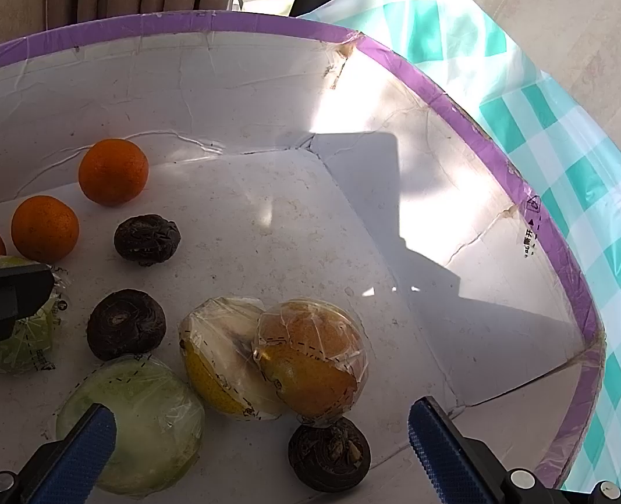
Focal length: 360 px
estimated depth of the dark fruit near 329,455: 14 cm
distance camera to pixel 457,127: 19 cm
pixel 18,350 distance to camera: 12 cm
